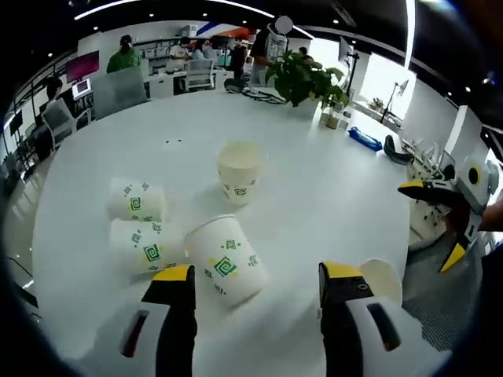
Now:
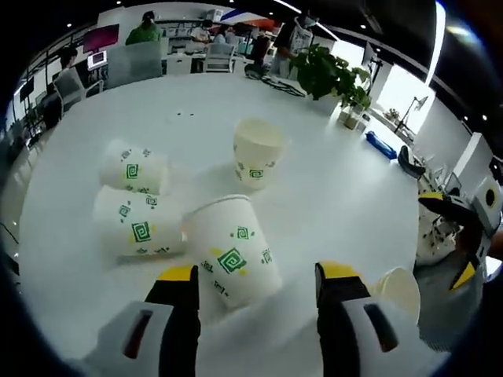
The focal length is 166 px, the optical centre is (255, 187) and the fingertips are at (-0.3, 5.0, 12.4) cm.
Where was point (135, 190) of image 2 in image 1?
[140, 219]
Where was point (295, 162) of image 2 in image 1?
[278, 173]
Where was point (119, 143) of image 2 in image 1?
[120, 179]
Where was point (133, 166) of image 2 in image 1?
[135, 199]
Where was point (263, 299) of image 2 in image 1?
[258, 297]
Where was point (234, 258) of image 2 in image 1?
[226, 264]
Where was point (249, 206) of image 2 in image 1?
[235, 222]
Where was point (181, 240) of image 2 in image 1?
[184, 256]
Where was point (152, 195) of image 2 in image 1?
[156, 223]
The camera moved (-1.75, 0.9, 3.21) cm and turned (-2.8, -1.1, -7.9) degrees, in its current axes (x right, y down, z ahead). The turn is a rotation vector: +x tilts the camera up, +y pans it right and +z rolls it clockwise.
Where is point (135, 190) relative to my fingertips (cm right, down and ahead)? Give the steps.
In image 1: (140, 219)
Lens distortion: too large to triangulate
Depth: about 15.1 cm
Right of the camera: about -13.5 cm
Down from the camera: about 0.3 cm
From the fingertips = (right, down, depth) - fingertips = (-13.5, 0.3, 15.1) - (-0.3, 5.0, 12.4) = (-13.2, -4.7, 2.7) cm
Between the fingers? no
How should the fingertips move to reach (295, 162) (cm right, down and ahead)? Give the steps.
In image 1: (278, 173)
Lens distortion: too large to triangulate
Depth: about 31.4 cm
Right of the camera: about 7.8 cm
Down from the camera: about -4.8 cm
From the fingertips = (right, down, depth) - fingertips = (7.8, -4.8, 31.4) - (-0.3, 5.0, 12.4) = (8.1, -9.8, 19.0) cm
Between the fingers? no
